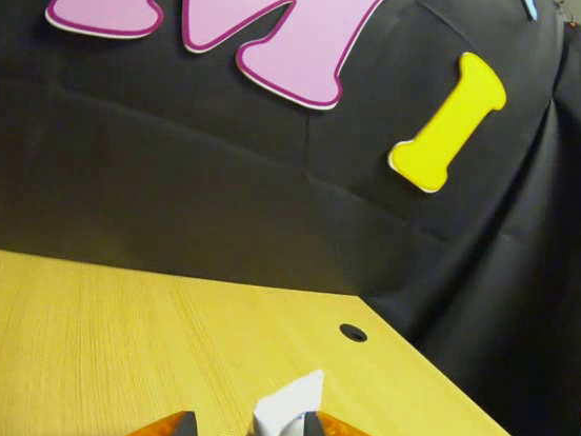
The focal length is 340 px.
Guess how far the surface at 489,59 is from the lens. The surface at 489,59 sits about 19.2 inches away.
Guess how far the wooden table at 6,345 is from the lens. The wooden table at 6,345 sits about 8.2 inches away.
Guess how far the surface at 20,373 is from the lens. The surface at 20,373 sits about 7.4 inches away.
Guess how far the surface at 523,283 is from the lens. The surface at 523,283 sits about 27.8 inches away.
